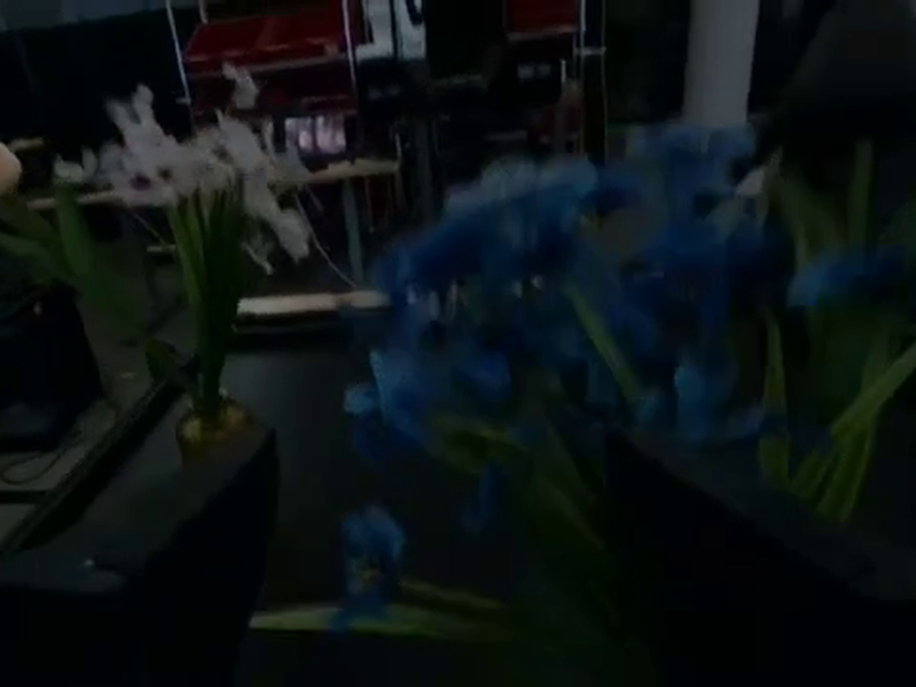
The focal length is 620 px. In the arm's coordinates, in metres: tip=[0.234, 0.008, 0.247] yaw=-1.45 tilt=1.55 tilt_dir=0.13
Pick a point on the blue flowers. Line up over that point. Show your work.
Blue flowers: pixel (640, 327)
Going straight down, the gripper lands: below the image
Offset right in the image ≈ 0.052 m
Offset up in the image ≈ 0.052 m
Image right, in the arm's axes = (cos(yaw), sin(yaw)) = (cos(-1.45), sin(-1.45)) = (0.121, -0.993)
Image up, in the arm's axes = (-sin(yaw), cos(yaw)) = (0.993, 0.121)
Move = offset right * image right + offset up * image up = 0.052 * (0.121, -0.993) + 0.052 * (0.993, 0.121) = (0.058, -0.045) m
Target = tip + move = (0.234, 0.008) + (0.058, -0.045) = (0.292, -0.037) m
Length of the move = sqrt(0.058^2 + (-0.045)^2) = 0.073 m
Lined up before moving (within 0.02 m)? 0.073 >= 0.02, so no
